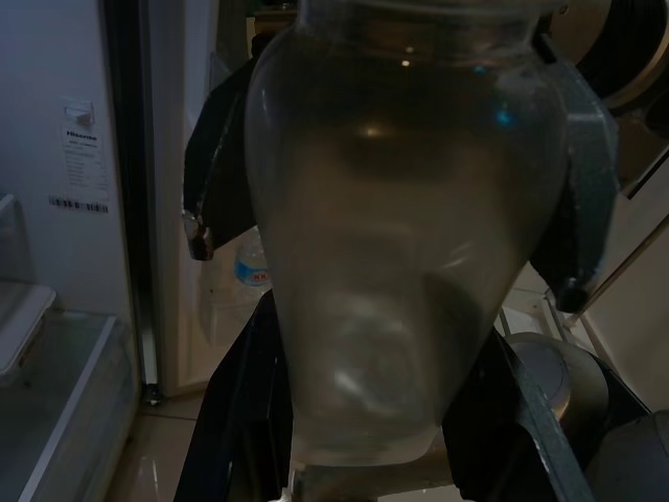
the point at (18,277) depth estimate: 0.560 meters
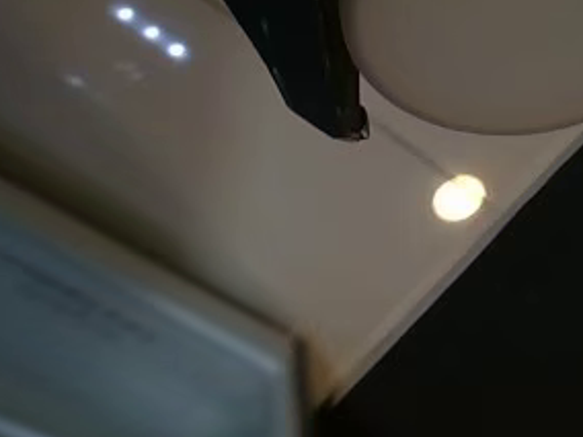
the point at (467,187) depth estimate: 0.876 meters
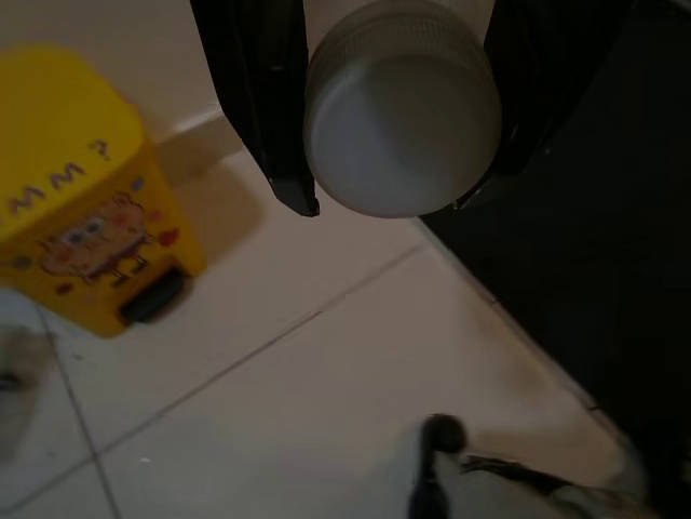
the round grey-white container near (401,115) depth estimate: 0.074 meters
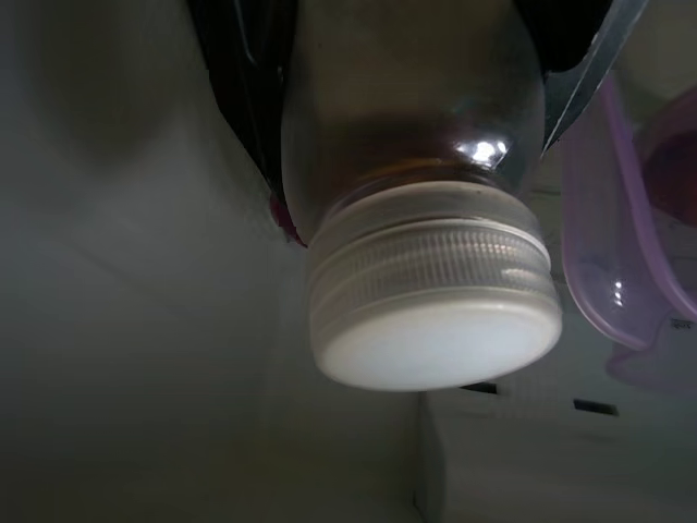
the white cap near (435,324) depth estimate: 0.060 meters
